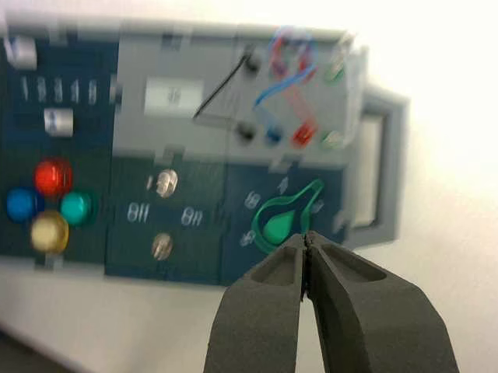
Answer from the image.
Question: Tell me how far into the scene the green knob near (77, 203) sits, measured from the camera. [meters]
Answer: 0.278 m

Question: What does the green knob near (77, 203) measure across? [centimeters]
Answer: 2.5 cm

